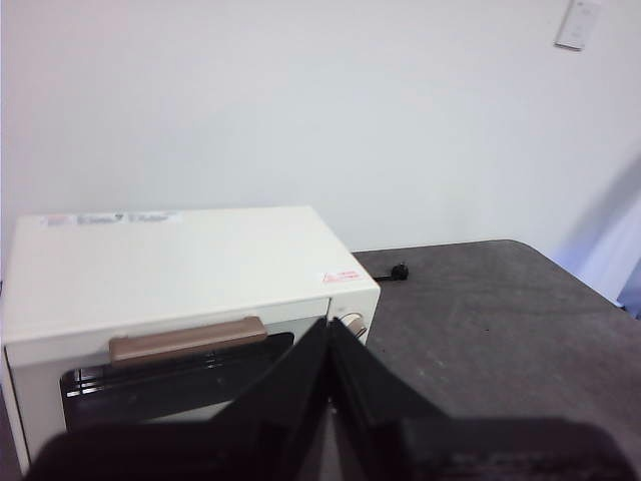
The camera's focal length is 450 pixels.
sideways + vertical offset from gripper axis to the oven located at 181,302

left 13.7 centimeters, down 13.1 centimeters

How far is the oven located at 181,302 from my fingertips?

approx 33.2 centimeters

